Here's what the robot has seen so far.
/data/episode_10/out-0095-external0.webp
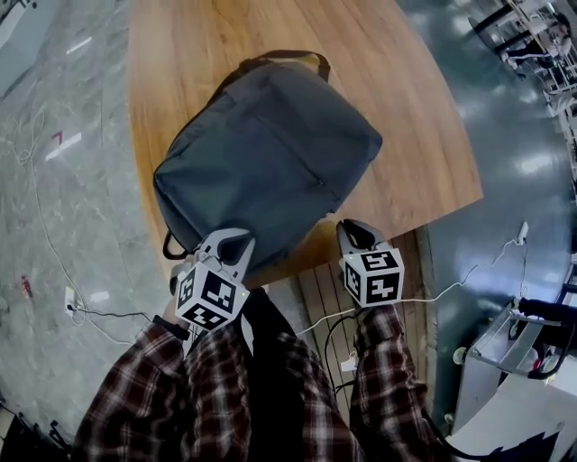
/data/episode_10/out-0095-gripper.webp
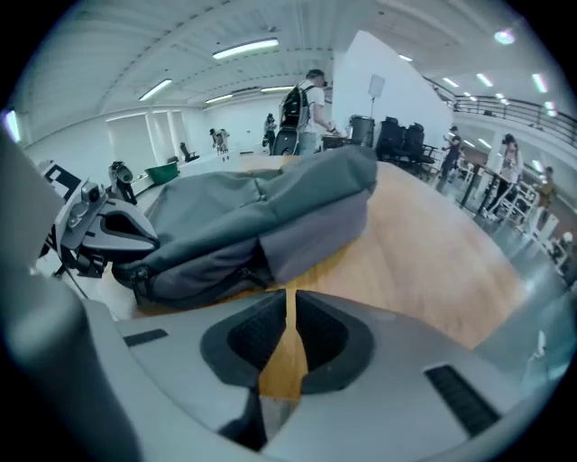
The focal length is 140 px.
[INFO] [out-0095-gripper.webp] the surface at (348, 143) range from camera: 4.9 feet
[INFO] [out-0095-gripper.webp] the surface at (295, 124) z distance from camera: 4.4 feet
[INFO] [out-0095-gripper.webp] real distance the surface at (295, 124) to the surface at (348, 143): 2.3 feet
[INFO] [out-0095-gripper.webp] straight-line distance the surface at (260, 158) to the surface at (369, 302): 3.1 feet
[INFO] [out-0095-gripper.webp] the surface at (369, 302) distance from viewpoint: 0.5 feet
